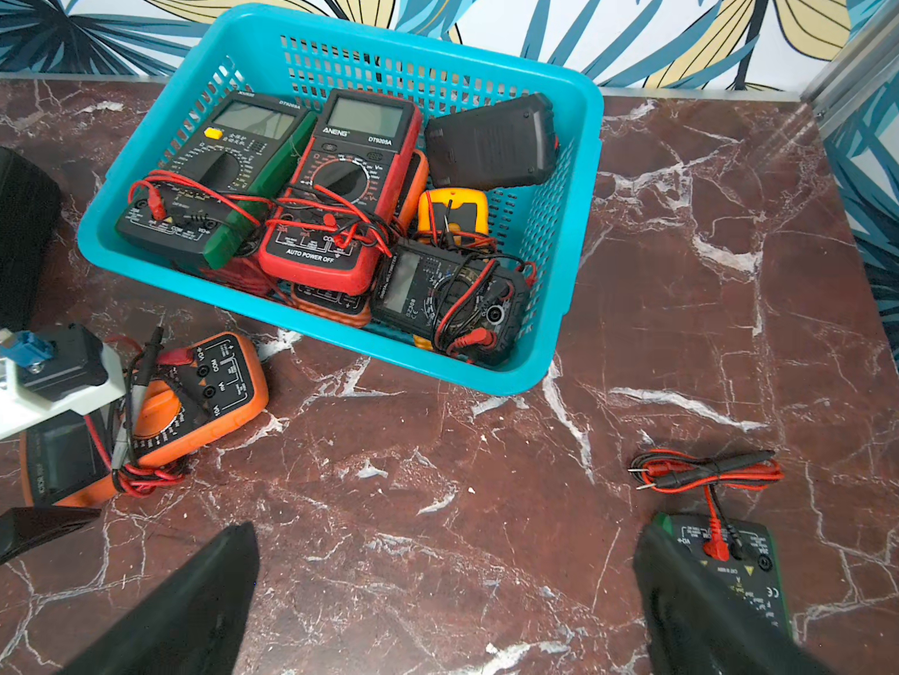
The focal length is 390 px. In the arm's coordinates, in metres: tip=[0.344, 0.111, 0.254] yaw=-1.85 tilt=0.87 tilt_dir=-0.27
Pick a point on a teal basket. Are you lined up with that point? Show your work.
Teal basket: at (268, 50)
Spot straight below the gripper: (444, 516)
Error right in the image ≈ -0.172 m
Error up in the image ≈ 0.386 m
Image right, in the arm's axes = (cos(yaw), sin(yaw)) = (cos(-1.85), sin(-1.85)) = (-0.276, -0.961)
Image up, in the arm's axes = (-sin(yaw), cos(yaw)) = (0.961, -0.276)
Move = error right × image right + error up × image up = -0.172 × (-0.276, -0.961) + 0.386 × (0.961, -0.276) = (0.418, 0.059) m
Target = tip + move = (0.344, 0.111) + (0.418, 0.059) = (0.762, 0.170) m
Distance to move = √(0.418² + 0.059²) = 0.422 m
Lined up (within 0.02 m)? 0.422 ≥ 0.02, so no
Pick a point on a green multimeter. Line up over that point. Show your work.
Green multimeter: at (241, 152)
Spot straight below the gripper: (444, 516)
Error right in the image ≈ -0.166 m
Error up in the image ≈ 0.252 m
Image right, in the arm's axes = (cos(yaw), sin(yaw)) = (cos(-1.85), sin(-1.85)) = (-0.276, -0.961)
Image up, in the arm's axes = (-sin(yaw), cos(yaw)) = (0.961, -0.276)
Move = error right × image right + error up × image up = -0.166 × (-0.276, -0.961) + 0.252 × (0.961, -0.276) = (0.288, 0.090) m
Target = tip + move = (0.344, 0.111) + (0.288, 0.090) = (0.632, 0.201) m
Distance to move = √(0.288² + 0.090²) = 0.302 m
Lined up before moving (within 0.02 m)? 0.302 ≥ 0.02, so no
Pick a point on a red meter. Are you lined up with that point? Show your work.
Red meter: at (353, 164)
Spot straight below the gripper: (444, 516)
Error right in the image ≈ -0.077 m
Error up in the image ≈ 0.255 m
Image right, in the arm's axes = (cos(yaw), sin(yaw)) = (cos(-1.85), sin(-1.85)) = (-0.276, -0.961)
Image up, in the arm's axes = (-sin(yaw), cos(yaw)) = (0.961, -0.276)
Move = error right × image right + error up × image up = -0.077 × (-0.276, -0.961) + 0.255 × (0.961, -0.276) = (0.266, 0.004) m
Target = tip + move = (0.344, 0.111) + (0.266, 0.004) = (0.610, 0.115) m
Distance to move = √(0.266² + 0.004²) = 0.266 m
Lined up (within 0.02 m)? 0.266 ≥ 0.02, so no
